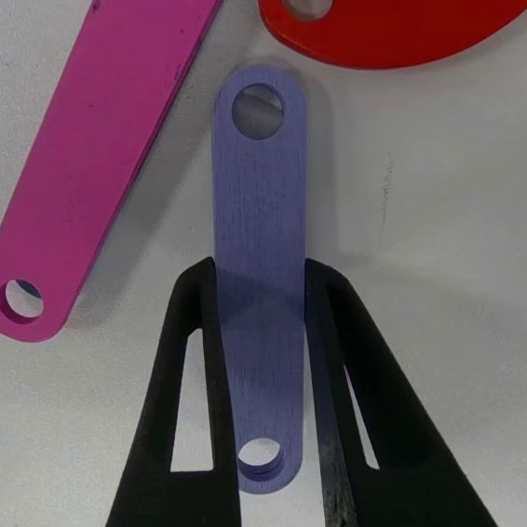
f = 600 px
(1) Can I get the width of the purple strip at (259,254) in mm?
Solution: 17
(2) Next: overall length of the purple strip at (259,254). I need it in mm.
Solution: 88
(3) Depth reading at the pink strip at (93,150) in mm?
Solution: 116
